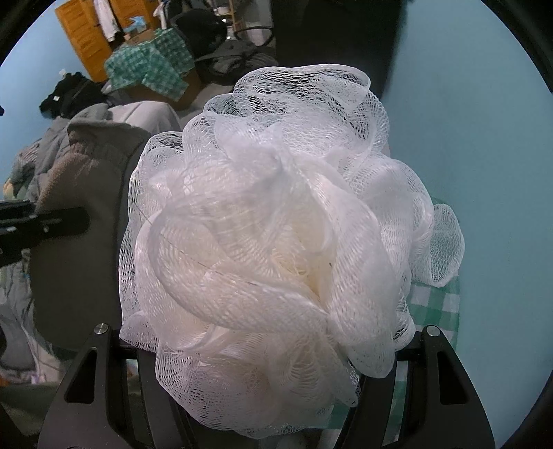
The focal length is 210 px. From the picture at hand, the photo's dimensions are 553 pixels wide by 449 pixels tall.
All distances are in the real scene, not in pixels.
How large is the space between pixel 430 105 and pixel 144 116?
4.071 feet

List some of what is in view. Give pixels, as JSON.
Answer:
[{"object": "white mesh bath pouf", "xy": [277, 242]}]

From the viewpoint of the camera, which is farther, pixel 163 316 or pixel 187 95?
pixel 187 95

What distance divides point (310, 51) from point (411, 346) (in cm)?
94.7

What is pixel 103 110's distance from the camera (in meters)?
0.828

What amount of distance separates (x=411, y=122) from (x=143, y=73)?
1.688 m

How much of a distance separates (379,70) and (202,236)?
918mm

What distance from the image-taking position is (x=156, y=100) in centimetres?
136.1

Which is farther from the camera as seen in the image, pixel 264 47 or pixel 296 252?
pixel 264 47

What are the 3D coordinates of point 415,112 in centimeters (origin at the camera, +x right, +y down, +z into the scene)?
(41.7, -31.7, 43.3)

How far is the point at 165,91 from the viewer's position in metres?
1.202

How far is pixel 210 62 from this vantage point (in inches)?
34.89

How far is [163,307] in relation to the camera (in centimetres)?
6.2

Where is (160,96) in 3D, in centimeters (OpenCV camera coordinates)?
(-84.6, -102.2, 131.1)

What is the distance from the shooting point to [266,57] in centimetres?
91.5

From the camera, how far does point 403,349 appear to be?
61mm

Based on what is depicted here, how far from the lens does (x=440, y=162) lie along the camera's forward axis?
0.353 metres
